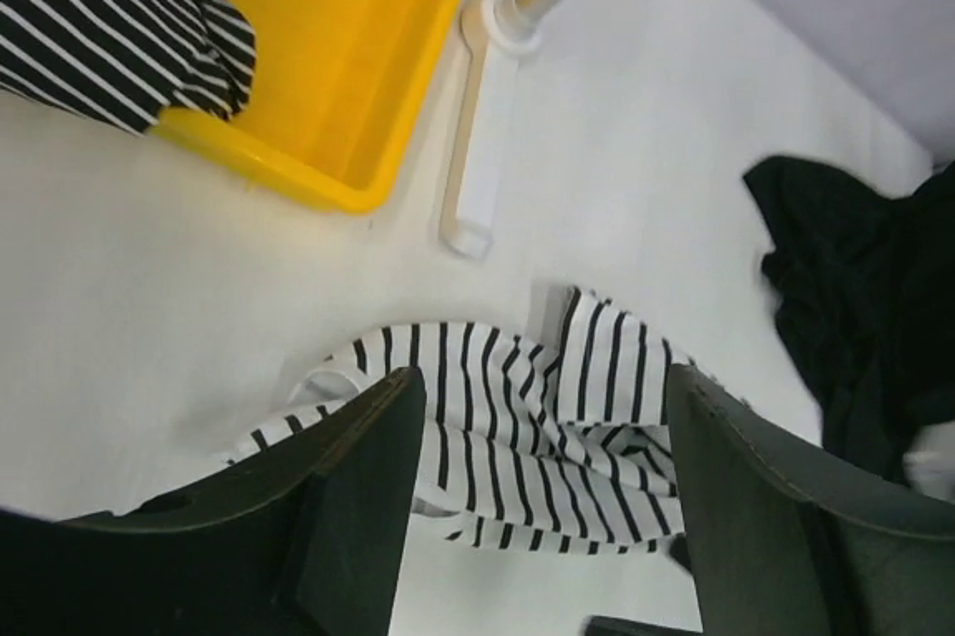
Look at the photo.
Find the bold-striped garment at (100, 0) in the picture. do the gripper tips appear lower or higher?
Lower

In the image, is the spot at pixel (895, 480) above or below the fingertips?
Below

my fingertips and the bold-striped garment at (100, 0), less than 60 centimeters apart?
Yes

